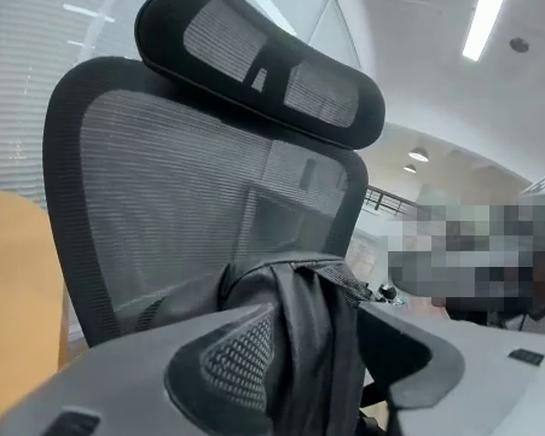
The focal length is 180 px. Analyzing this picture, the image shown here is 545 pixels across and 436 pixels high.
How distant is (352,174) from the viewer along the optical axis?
0.36m

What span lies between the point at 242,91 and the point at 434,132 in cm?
323.7

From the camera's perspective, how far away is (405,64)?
1.82m

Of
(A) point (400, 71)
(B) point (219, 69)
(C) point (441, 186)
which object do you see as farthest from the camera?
(C) point (441, 186)

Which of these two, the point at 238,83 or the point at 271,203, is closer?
the point at 238,83

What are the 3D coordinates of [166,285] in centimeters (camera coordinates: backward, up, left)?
(-27.3, -10.4, 17.1)

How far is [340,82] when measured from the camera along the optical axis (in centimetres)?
24.5

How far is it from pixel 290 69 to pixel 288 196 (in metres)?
0.21

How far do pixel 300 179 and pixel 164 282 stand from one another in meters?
0.29

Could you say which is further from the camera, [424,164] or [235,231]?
[424,164]

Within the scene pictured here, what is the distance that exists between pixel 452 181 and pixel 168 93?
4938 mm

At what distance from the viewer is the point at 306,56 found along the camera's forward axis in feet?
0.77

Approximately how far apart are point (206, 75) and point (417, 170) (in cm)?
479.5

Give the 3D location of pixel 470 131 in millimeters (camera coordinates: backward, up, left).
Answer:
(-1549, 1357, -2856)

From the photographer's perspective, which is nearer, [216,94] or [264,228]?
[216,94]

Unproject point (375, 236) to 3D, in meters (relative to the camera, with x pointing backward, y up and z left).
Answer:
(-0.735, -0.085, -0.460)

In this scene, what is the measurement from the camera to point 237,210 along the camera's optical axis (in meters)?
0.31

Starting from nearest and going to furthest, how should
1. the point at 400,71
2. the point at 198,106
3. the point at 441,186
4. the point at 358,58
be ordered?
the point at 198,106
the point at 358,58
the point at 400,71
the point at 441,186

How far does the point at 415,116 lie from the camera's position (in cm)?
208.0

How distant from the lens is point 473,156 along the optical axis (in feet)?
5.60

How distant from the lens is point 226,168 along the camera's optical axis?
0.28 m

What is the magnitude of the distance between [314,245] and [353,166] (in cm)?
19.3

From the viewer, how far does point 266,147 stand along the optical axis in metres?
0.29
